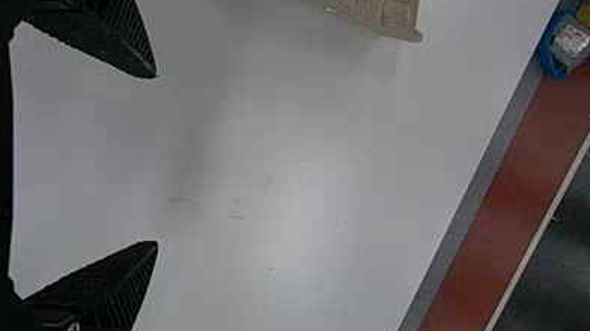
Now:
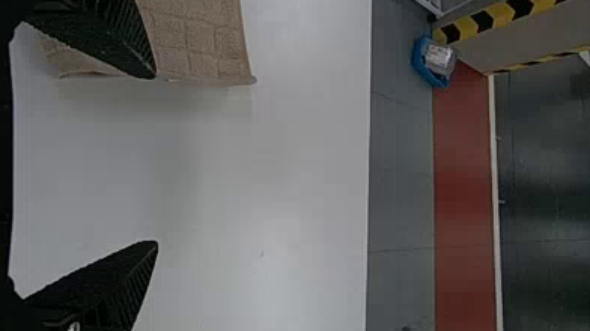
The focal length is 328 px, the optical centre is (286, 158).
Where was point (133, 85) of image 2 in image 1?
[290, 3]
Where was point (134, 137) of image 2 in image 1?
[273, 65]
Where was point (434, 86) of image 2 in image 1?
[546, 74]
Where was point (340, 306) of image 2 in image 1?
[394, 287]
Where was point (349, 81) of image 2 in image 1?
[504, 63]
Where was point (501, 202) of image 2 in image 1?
[555, 219]
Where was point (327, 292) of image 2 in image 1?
[388, 272]
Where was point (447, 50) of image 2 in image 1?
[587, 37]
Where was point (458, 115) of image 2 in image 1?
[557, 115]
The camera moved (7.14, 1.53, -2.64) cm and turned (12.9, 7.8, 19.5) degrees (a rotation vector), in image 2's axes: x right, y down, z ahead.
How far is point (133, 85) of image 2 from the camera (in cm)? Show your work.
Same point in image 1: (290, 3)
Lens distortion: small
Corrected for the turn = (290, 3) rotated by (-12.9, -7.8, -19.5) degrees = (210, 97)
Shift in x = 210 - 133 = 77 px
Pixels from centre = 210 - 286 = -76 px
Depth = (focal length × move right - pixels from centre × move ahead) / shift = (328 × 7.14 - (-76) × (-2.64)) / 77 = (2341.92 - 200.64) / 77 = 2141.28 / 77 = 27.8 cm
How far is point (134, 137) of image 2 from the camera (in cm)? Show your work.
Same point in image 1: (273, 65)
Lens distortion: small
Corrected for the turn = (273, 65) rotated by (-12.9, -7.8, -19.5) degrees = (212, 156)
Shift in x = 212 - 134 = 78 px
Pixels from centre = 212 - 286 = -74 px
Depth = (focal length × move right - pixels from centre × move ahead) / shift = (328 × 7.14 - (-74) × (-2.64)) / 78 = (2341.92 - 195.36) / 78 = 2146.56 / 78 = 27.5 cm
